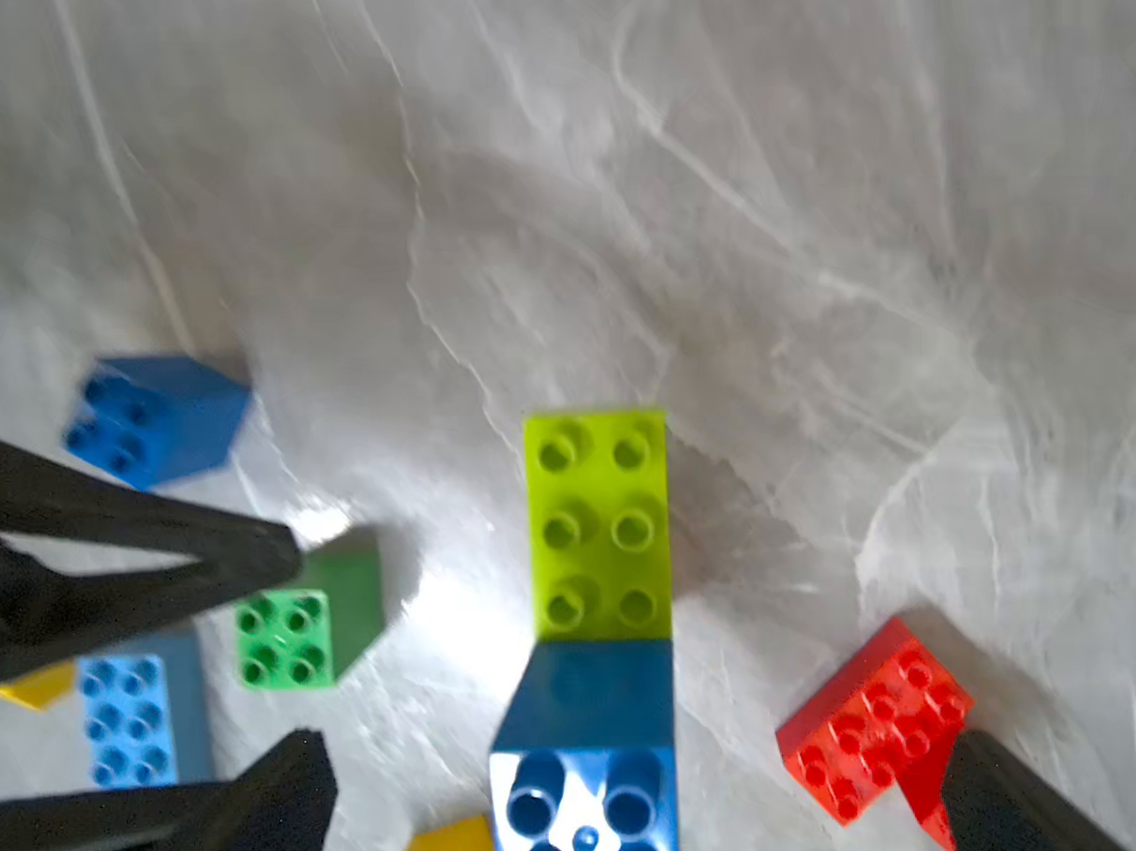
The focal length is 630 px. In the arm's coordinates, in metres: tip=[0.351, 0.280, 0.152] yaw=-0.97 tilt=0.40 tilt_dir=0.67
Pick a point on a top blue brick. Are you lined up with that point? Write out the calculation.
Top blue brick: at (585, 828)
Where the gripper would land: (642, 707)
Error right in the picture ≈ -0.009 m
Error up in the picture ≈ -0.017 m
Picture right, in the arm's axes = (cos(yaw), sin(yaw)) = (cos(-0.97), sin(-0.97)) = (0.565, -0.825)
Picture up, in the arm's axes = (-sin(yaw), cos(yaw)) = (0.825, 0.565)
Move = error right × picture right + error up × picture up = -0.009 × (0.565, -0.825) + (-0.017) × (0.825, 0.565) = (-0.019, -0.002) m
Target = tip + move = (0.351, 0.280) + (-0.019, -0.002) = (0.332, 0.278) m
Distance to move = √((-0.019)² + (-0.002)²) = 0.019 m
Lined up (within 0.02 m)? 0.019 < 0.02, so yes
